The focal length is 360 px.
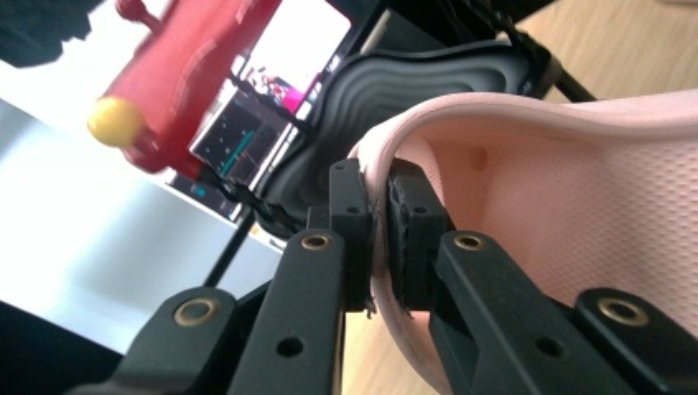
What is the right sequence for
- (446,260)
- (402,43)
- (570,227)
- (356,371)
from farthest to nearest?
(402,43)
(356,371)
(570,227)
(446,260)

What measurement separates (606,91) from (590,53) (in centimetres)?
9.2

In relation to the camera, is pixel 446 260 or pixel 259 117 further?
pixel 259 117

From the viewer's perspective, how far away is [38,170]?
53.73 inches

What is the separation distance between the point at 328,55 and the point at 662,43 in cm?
160.5

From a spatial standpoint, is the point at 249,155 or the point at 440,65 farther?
the point at 249,155

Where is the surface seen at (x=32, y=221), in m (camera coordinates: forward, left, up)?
(1.352, 1.205, -0.094)

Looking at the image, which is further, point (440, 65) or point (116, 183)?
point (116, 183)

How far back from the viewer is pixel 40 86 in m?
1.376

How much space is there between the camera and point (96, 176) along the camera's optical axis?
1.427 m

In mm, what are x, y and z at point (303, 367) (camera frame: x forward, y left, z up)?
(49, 6, -24)

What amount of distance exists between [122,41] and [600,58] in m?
1.682

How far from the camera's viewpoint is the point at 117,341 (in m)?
1.425

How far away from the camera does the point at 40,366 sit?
3.294 feet

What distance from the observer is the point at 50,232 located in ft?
4.491

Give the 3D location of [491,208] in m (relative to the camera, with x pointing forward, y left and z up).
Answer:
(0.164, -0.066, -0.005)

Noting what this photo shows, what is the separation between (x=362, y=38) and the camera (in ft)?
4.876

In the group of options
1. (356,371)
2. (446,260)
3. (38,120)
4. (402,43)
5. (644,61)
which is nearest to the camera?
(446,260)

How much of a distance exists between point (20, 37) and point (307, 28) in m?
1.091

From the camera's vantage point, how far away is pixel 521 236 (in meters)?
0.156

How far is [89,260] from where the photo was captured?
1.408 metres

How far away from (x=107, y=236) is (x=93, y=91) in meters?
0.591
